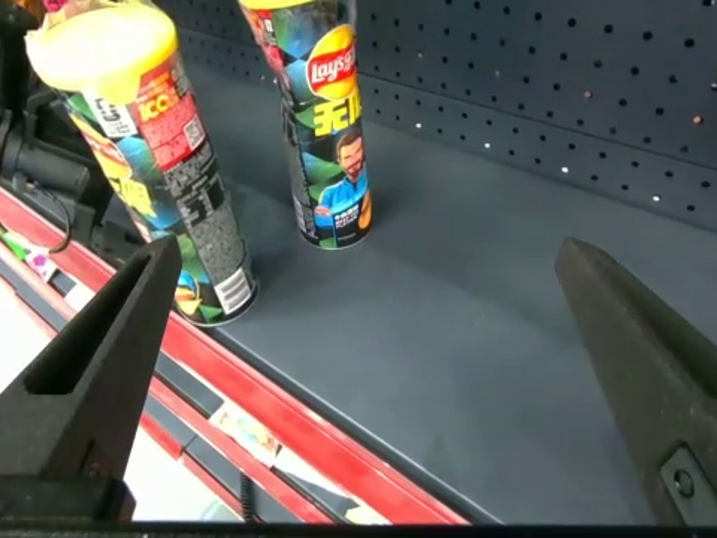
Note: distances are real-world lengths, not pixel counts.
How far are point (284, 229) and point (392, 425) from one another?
0.660ft

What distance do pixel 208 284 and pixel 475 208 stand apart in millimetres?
238

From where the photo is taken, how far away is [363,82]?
50.7cm

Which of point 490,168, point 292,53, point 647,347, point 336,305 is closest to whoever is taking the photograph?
point 647,347

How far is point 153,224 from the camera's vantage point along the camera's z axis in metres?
0.270

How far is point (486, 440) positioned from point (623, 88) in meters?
0.272

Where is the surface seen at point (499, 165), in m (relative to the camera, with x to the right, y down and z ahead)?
(0.131, -0.098, 0.471)

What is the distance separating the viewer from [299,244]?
41.6 centimetres

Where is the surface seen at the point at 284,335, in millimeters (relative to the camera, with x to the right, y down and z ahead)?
(-55, 48, 353)

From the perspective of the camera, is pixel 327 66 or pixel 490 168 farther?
pixel 490 168

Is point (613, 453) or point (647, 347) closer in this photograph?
point (647, 347)

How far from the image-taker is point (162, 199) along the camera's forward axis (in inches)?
10.05

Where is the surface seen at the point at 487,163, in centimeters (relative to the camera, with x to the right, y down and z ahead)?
(12.0, -9.9, 47.2)

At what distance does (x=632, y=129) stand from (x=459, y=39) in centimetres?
15.5

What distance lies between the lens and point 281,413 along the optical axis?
0.331 m

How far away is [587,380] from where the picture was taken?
1.049 ft

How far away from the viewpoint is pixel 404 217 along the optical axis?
1.404 ft

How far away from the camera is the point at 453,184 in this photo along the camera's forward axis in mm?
454

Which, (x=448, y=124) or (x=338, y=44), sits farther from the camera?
(x=448, y=124)

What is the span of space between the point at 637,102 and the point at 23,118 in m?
0.446

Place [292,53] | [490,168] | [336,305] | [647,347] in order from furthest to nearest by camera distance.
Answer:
[490,168], [336,305], [292,53], [647,347]

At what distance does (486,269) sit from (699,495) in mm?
310

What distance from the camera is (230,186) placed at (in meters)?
0.478
